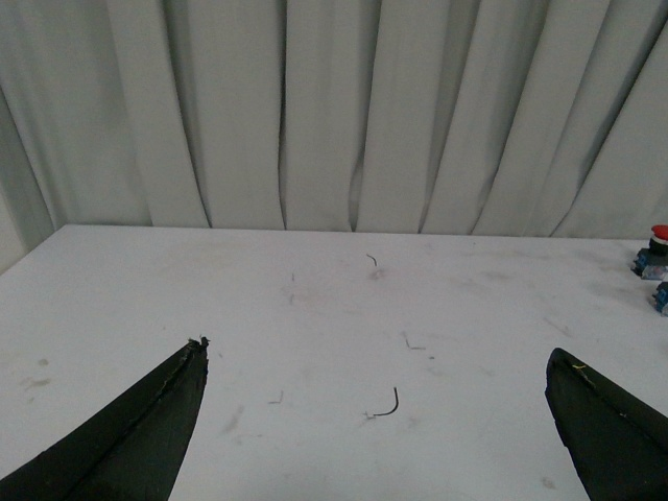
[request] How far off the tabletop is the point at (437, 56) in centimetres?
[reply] 28.1
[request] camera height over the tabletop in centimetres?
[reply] 32.9
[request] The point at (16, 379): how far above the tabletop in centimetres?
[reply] 0.0
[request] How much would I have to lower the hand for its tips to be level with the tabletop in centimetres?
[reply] 25.9
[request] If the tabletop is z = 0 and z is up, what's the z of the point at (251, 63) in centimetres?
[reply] 26.3
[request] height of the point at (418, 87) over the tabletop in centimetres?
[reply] 24.2
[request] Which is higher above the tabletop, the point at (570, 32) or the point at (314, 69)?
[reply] point at (570, 32)
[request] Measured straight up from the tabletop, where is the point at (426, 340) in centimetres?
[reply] 0.0
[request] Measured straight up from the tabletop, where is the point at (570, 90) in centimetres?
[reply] 24.8
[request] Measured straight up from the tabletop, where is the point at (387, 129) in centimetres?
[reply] 18.5
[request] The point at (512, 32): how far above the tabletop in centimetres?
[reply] 31.1
